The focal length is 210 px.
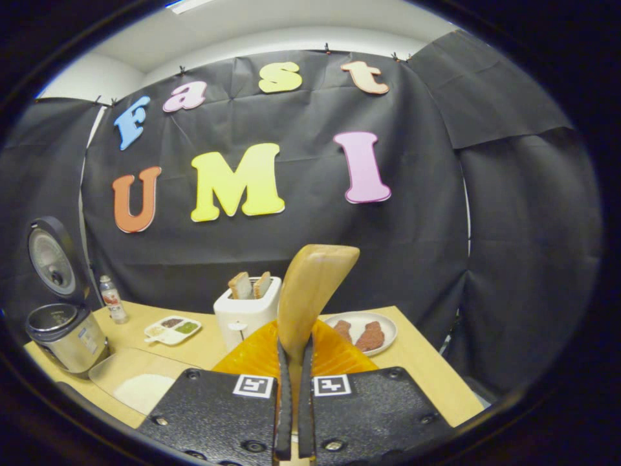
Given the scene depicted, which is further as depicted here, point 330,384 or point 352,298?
point 352,298

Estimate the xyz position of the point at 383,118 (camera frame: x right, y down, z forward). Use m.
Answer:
(0.321, -0.542, 0.716)

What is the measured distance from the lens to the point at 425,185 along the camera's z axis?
0.725 meters

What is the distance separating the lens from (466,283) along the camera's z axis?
2.345 feet

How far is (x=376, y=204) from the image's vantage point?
0.726 meters

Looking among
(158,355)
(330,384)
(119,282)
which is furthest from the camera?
(119,282)

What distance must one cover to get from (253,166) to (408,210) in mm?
608

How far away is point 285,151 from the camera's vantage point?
726 mm

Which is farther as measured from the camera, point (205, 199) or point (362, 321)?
point (205, 199)

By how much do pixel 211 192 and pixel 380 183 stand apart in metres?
0.623

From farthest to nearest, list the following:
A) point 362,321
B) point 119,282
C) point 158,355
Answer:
point 119,282 > point 362,321 > point 158,355

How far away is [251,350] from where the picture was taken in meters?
0.090

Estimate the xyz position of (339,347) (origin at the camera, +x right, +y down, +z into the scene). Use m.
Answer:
(0.017, 0.070, 0.098)

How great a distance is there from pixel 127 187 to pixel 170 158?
27.0 cm

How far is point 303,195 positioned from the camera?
2.365 feet

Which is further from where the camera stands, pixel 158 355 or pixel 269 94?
pixel 269 94

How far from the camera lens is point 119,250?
25.03 inches

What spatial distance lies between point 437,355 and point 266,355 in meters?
0.429

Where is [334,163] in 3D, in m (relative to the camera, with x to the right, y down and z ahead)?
(0.090, -0.287, 0.720)

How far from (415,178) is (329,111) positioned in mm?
461

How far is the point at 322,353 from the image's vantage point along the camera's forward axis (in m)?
0.092

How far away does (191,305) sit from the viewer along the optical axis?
26.90 inches

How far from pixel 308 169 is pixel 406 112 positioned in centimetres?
57.9
